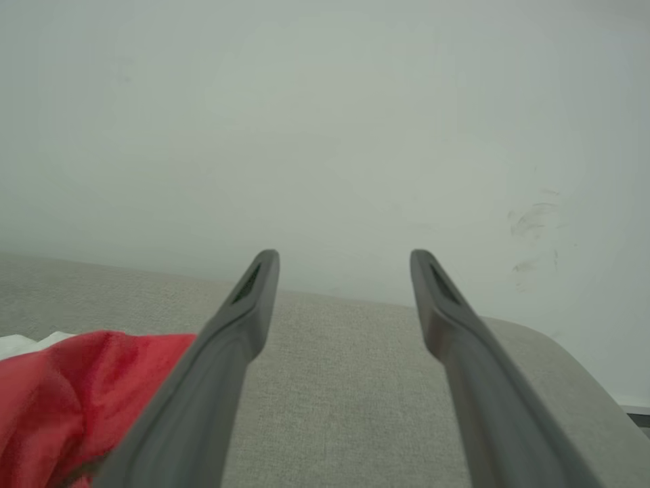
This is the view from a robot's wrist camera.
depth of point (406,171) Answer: The depth is 22.6 in.
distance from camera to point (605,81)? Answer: I'd estimate 19.7 in.
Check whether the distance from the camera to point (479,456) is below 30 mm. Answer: Nope
